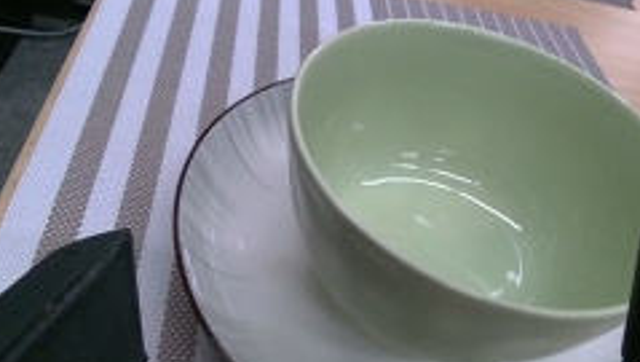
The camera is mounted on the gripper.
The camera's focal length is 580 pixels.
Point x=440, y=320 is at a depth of 13.7 centimetres.
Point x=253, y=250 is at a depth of 20.2 centimetres.
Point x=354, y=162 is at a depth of 22.1 centimetres.
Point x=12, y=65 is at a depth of 126.2 centimetres.
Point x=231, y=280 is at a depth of 18.6 centimetres.
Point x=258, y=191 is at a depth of 22.1 centimetres.
